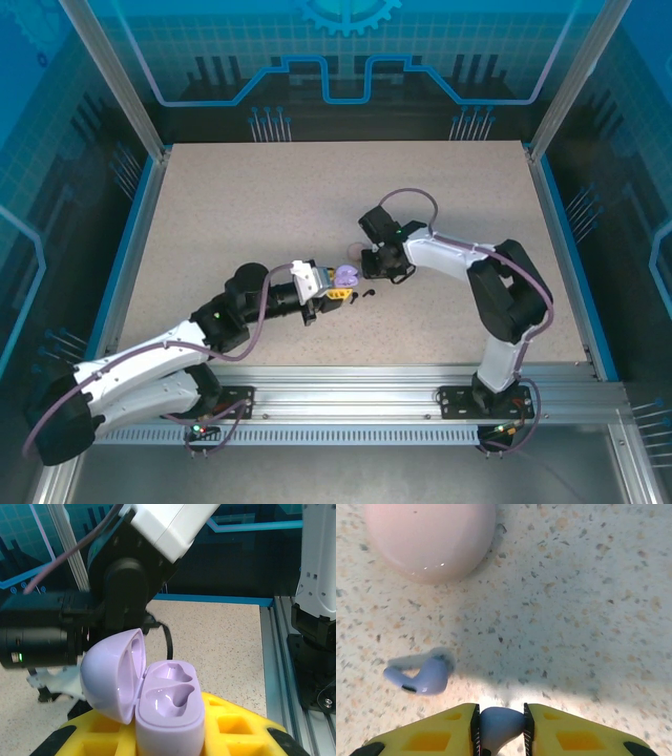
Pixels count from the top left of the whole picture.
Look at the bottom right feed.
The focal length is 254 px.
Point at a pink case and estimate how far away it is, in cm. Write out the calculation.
Location: (430, 520)
Endpoints: (366, 523), (494, 523)
Size in the image = 494 - 366 = 128 px
Physical size ≈ 4.7 cm
Distance from the camera = focal length × physical size / size in the image = 254 × 4.7 / 128 = 9.3 cm
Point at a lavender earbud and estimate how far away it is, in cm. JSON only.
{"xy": [500, 722], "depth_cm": 8.7}
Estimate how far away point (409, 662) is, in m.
0.121
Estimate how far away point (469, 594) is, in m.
0.109
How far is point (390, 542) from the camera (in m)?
0.091
